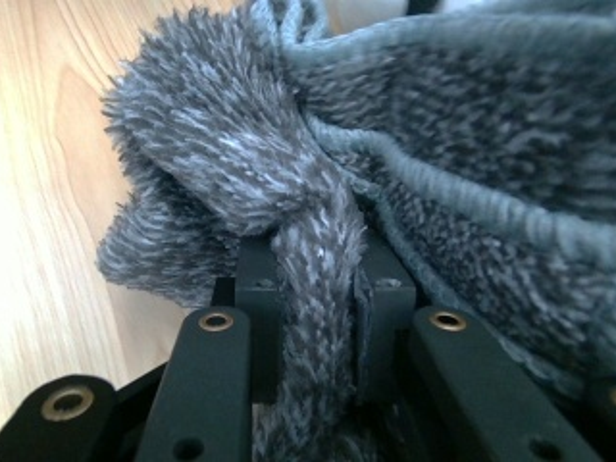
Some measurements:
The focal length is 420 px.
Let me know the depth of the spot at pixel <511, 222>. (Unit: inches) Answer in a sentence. Its depth is about 2.9 inches.
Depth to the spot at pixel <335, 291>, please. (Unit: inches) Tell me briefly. Close to 3.2 inches.
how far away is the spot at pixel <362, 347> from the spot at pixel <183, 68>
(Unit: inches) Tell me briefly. roughly 2.6 inches
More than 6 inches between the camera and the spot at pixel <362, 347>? Nope.
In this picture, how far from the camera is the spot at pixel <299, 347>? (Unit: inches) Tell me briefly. Somewhere near 3.2 inches.
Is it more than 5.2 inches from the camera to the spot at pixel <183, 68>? Nope.
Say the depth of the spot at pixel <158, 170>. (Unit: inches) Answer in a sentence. It's roughly 3.7 inches from the lens.
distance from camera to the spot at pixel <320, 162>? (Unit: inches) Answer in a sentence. The spot at pixel <320, 162> sits about 3.4 inches away.
